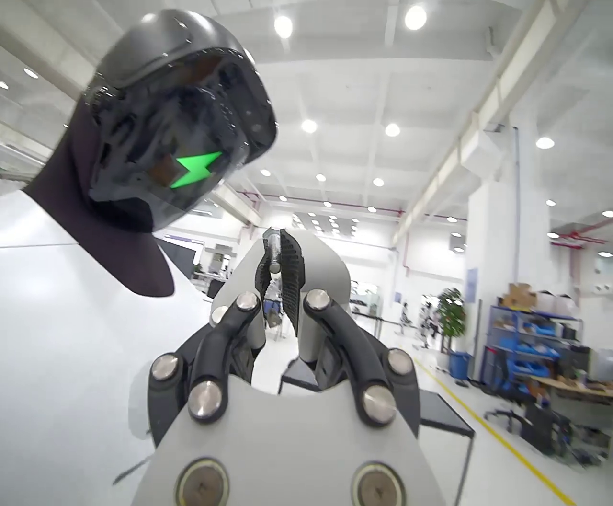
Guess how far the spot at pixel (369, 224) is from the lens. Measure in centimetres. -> 749.8 cm
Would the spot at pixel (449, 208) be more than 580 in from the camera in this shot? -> no
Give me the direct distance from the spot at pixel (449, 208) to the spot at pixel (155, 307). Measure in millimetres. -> 7708 mm
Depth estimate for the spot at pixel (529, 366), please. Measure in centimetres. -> 349.1 cm
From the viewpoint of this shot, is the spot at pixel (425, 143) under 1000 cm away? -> yes
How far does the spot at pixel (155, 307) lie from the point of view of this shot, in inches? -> 8.8 in
